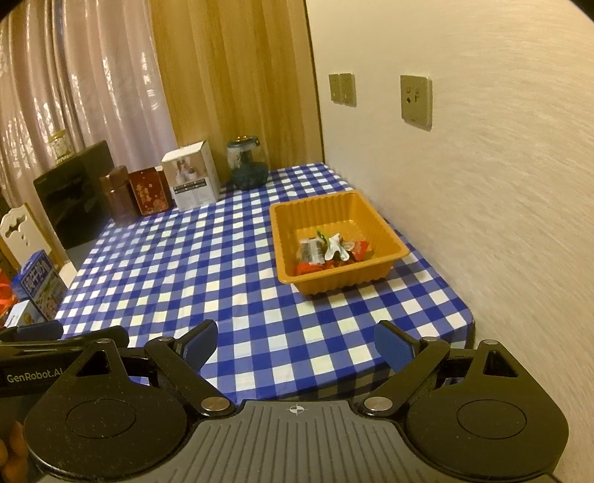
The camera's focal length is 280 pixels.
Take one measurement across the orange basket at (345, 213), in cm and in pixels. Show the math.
True size ≈ 21.6 cm
Edge pixels: (274, 252), (392, 230)
Apparent size = √((392 − 274)² + (252 − 230)²) = 120 px
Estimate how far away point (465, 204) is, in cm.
35.4
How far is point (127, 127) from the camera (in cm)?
141.1
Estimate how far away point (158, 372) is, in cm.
7.3
